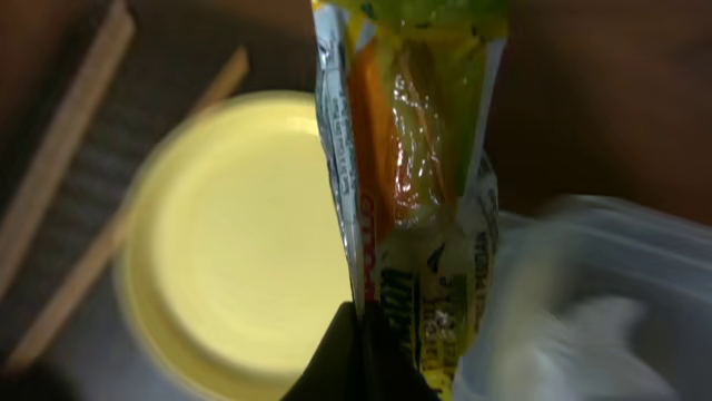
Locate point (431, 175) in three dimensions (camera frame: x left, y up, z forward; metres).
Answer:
(-0.021, 0.006, 0.095)

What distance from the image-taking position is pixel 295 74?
0.791 ft

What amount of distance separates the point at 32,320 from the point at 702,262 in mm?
432

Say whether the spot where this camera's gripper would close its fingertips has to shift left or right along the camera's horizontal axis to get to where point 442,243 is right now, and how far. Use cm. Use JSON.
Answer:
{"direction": "right", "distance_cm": 2.5}

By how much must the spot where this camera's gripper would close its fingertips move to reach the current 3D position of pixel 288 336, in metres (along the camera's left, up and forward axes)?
(0.039, -0.050, 0.126)

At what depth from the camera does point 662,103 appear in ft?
0.86

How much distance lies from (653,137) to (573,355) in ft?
0.55

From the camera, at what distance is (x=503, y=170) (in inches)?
9.74

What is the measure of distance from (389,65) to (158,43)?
215 mm

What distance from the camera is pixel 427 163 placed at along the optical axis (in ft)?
0.31

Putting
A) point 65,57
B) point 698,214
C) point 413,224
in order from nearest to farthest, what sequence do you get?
point 413,224 → point 65,57 → point 698,214

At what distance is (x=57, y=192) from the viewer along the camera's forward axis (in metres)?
0.22

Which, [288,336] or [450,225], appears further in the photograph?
[288,336]

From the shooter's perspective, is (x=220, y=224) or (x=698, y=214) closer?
(x=220, y=224)

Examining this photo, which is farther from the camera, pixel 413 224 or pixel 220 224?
pixel 220 224

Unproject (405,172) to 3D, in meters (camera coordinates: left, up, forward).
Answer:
(-0.014, 0.007, 0.094)

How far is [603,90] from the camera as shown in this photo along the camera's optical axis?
0.855 ft

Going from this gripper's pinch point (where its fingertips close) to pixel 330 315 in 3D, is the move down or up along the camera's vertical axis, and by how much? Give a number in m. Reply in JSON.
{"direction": "down", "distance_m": 0.038}

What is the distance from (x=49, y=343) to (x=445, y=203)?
0.25 metres

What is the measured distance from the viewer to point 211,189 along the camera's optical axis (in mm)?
228

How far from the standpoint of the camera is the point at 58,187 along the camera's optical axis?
225 millimetres

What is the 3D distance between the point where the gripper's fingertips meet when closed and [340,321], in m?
0.02

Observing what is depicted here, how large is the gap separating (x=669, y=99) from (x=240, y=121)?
1.005 ft

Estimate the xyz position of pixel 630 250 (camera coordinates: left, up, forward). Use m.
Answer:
(-0.188, -0.035, 0.242)

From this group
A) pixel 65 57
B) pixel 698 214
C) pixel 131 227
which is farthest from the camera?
pixel 698 214

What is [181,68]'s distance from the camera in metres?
0.24

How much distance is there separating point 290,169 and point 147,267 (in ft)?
0.34
